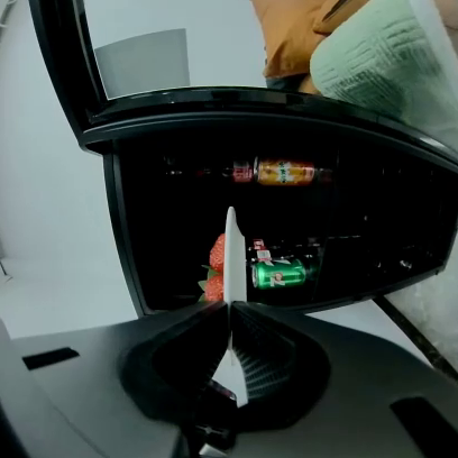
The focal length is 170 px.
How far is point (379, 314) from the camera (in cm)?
58.1
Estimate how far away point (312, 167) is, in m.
0.300
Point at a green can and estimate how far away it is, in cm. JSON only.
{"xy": [277, 273], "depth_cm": 34.6}
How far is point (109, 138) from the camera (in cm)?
16.6
